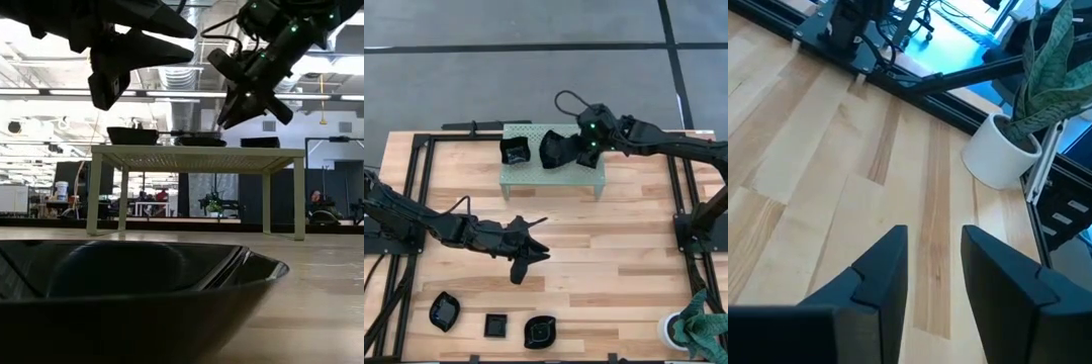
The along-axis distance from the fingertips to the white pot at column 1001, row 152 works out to fourteen inches.
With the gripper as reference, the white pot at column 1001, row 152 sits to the right.
